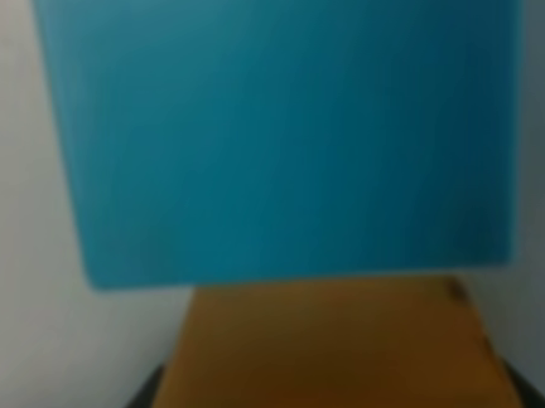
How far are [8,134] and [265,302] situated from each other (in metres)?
0.044

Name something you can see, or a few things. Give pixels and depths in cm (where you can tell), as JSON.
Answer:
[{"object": "orange cube", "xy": [338, 396], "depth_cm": 9.8}, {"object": "blue cube", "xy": [281, 93]}]

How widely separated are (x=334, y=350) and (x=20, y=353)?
1.98 inches

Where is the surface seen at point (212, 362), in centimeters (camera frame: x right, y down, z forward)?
(-0.8, 2.1, 10.4)

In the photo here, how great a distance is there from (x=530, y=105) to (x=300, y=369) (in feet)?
0.159

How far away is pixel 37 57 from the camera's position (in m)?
0.107

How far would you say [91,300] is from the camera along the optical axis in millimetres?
118

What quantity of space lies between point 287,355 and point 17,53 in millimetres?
55

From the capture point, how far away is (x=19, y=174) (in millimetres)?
111

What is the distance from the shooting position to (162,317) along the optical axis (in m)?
0.119

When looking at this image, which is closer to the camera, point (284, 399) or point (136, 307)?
point (284, 399)

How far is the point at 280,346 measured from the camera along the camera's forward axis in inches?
4.18

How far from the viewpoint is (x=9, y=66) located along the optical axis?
10.7cm

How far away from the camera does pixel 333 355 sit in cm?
10.4

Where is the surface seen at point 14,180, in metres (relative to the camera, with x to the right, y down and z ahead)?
(-0.037, -0.003, 0.111)

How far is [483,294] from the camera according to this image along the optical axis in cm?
11.8
